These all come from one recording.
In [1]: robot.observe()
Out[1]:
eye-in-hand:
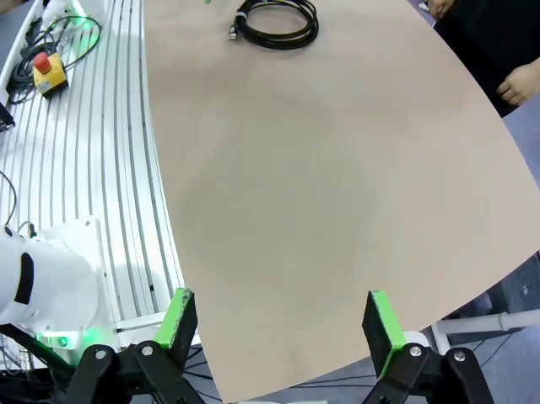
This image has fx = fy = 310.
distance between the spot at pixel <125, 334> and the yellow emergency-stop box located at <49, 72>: 58.9 cm
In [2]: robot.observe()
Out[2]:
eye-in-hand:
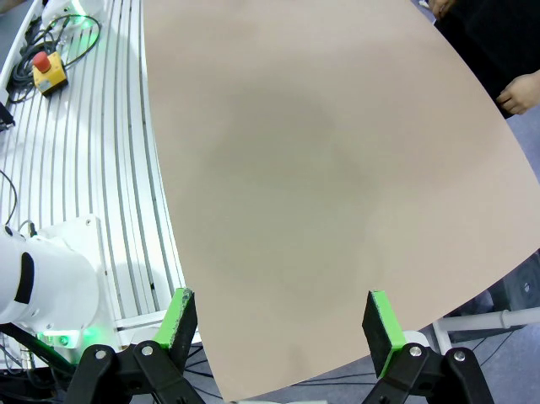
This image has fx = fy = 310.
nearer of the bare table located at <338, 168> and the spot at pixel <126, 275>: the bare table located at <338, 168>
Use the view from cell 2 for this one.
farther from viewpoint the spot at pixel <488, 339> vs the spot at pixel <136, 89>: the spot at pixel <488, 339>
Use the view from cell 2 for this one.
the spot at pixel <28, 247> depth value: 28.2 cm
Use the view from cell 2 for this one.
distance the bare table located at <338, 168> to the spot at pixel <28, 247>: 39.7 cm
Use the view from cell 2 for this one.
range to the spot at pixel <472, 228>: 35.9 cm
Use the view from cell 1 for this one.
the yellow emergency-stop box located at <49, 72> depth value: 51.1 cm
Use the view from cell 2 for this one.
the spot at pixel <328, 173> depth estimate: 36.6 cm
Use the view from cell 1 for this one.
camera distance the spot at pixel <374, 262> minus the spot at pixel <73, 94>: -22.8 cm
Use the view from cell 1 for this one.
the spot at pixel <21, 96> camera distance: 55.2 cm
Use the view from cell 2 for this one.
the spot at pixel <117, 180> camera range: 49.8 cm
